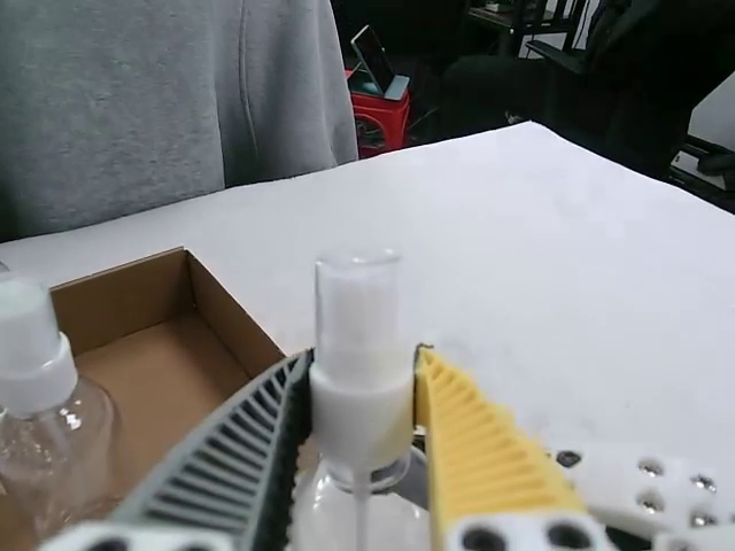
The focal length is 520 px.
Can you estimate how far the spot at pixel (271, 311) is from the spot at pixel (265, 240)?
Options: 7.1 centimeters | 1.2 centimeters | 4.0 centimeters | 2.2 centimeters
7.1 centimeters
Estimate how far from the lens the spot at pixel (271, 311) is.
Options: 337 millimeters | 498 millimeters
337 millimeters
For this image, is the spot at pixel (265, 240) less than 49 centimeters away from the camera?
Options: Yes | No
Yes
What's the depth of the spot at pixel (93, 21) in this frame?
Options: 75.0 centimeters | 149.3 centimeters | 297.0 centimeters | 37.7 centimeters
37.7 centimeters
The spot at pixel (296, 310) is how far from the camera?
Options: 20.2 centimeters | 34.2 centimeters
34.2 centimeters
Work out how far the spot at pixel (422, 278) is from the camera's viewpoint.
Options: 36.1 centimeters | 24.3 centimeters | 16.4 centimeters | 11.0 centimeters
36.1 centimeters
